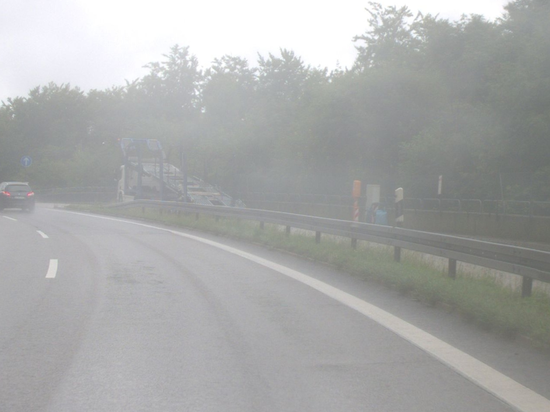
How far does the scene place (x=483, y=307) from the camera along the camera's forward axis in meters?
16.2

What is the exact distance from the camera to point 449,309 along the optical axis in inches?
721

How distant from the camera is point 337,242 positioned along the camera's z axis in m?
32.4

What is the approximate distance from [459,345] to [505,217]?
3111 cm

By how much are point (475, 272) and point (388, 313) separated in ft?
11.2

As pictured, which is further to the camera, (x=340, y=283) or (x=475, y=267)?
(x=340, y=283)

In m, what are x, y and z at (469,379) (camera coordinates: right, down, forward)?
(1.55, 1.37, 11.93)

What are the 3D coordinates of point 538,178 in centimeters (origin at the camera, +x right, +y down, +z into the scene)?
(974, -100, 5531)

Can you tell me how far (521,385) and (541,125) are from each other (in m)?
41.5

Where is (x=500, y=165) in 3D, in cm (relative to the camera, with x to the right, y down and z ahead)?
(860, -155, 5720)

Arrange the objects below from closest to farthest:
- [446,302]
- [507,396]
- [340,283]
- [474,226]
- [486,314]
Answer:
1. [507,396]
2. [486,314]
3. [446,302]
4. [340,283]
5. [474,226]

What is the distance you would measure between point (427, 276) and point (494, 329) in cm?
481

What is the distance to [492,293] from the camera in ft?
58.8

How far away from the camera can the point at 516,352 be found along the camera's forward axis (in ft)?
44.4

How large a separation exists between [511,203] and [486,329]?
125 feet

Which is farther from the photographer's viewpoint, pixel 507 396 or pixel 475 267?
pixel 475 267

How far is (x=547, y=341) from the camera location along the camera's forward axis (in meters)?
13.5

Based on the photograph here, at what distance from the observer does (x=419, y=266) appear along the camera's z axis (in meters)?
23.4

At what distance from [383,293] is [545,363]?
26.9ft

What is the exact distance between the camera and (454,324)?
53.0 ft

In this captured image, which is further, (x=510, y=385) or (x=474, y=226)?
(x=474, y=226)

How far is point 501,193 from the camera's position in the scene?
57406 millimetres

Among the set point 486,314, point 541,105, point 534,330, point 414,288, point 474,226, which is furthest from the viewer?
point 541,105
